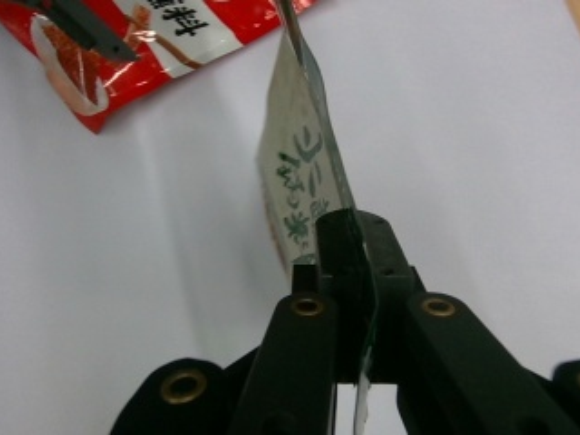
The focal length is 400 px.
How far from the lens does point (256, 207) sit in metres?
0.260

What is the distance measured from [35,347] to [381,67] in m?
0.294

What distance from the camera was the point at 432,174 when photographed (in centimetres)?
28.5

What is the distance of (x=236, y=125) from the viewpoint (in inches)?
10.79

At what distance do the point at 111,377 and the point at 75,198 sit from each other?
108mm

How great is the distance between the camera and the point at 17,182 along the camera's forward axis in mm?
246

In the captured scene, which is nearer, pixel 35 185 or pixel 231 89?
pixel 35 185

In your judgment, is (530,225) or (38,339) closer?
(38,339)

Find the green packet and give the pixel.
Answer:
[307,176]

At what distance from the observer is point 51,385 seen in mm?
220

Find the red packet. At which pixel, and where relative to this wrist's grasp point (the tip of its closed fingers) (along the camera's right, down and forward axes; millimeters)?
(149, 40), offset (-109, -124, 155)

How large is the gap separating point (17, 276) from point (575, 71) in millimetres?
450

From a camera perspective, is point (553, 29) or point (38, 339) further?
point (553, 29)

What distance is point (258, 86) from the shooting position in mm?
285

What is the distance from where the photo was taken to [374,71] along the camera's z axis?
0.990 feet

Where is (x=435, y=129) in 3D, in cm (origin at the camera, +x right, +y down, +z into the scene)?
(11.2, -6.8, 29.6)

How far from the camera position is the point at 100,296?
9.24 inches

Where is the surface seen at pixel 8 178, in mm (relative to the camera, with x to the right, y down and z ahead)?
(-169, -23, 246)

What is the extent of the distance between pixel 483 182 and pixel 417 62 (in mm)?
109
